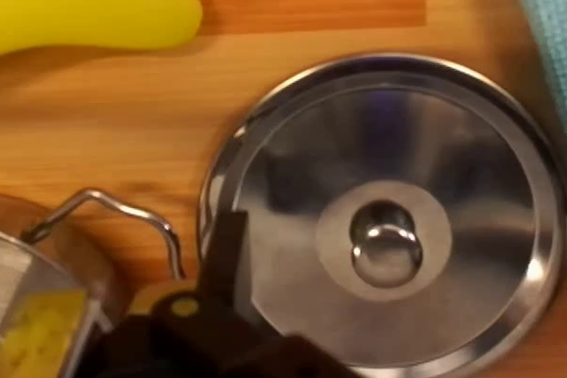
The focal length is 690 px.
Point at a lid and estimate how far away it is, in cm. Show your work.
Pixel: (385, 166)
Edges: (238, 129), (553, 293)
Size in the image = √((553 − 238)² + (293 − 129)²) = 355 px
True size ≈ 9.4 cm
Depth = focal length × true size ÷ size in the image = 690 × 9.4 ÷ 355 = 18.3 cm
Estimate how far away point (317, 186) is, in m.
0.18
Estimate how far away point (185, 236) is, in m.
0.19
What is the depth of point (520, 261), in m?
0.18
